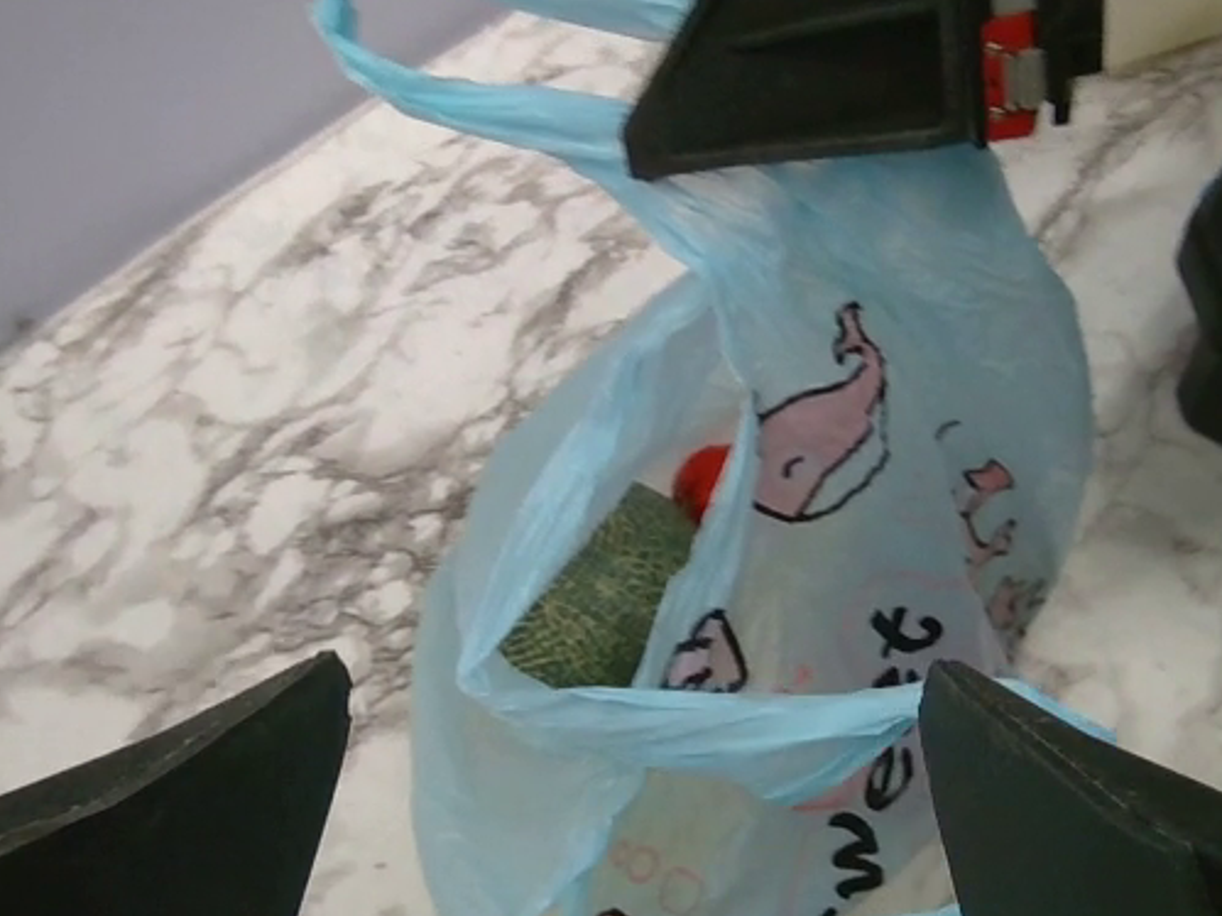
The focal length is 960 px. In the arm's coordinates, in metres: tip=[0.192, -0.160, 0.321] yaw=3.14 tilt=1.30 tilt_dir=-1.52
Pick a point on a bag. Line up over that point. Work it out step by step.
Bag: pixel (826, 349)
Spot straight below the gripper: (703, 777)
Offset right in the image ~ 0.035 m
Offset up in the image ~ 0.102 m
Image right, in the arm's axes = (cos(yaw), sin(yaw)) = (cos(3.14), sin(3.14)) = (-1.000, 0.002)
Image up, in the arm's axes = (-sin(yaw), cos(yaw)) = (-0.002, -1.000)
Move = offset right * image right + offset up * image up = 0.035 * (-1.000, 0.002) + 0.102 * (-0.002, -1.000) = (-0.035, -0.102) m
New position = tip + move = (0.192, -0.160) + (-0.035, -0.102) = (0.157, -0.262) m
Distance to move = sqrt((-0.035)**2 + (-0.102)**2) = 0.108 m
Lined up before moving (within 0.02 m)? 0.108 >= 0.02, so no
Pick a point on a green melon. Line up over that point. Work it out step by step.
Green melon: pixel (581, 635)
Spot straight below the gripper: (703, 777)
Offset right in the image ~ -0.065 m
Offset up in the image ~ 0.081 m
Image right, in the arm's axes = (cos(yaw), sin(yaw)) = (cos(3.14), sin(3.14)) = (-1.000, 0.002)
Image up, in the arm's axes = (-sin(yaw), cos(yaw)) = (-0.002, -1.000)
Move = offset right * image right + offset up * image up = -0.065 * (-1.000, 0.002) + 0.081 * (-0.002, -1.000) = (0.065, -0.081) m
New position = tip + move = (0.192, -0.160) + (0.065, -0.081) = (0.257, -0.241) m
Distance to move = sqrt(0.065**2 + (-0.081)**2) = 0.104 m
Lined up before moving (within 0.02 m)? 0.104 >= 0.02, so no
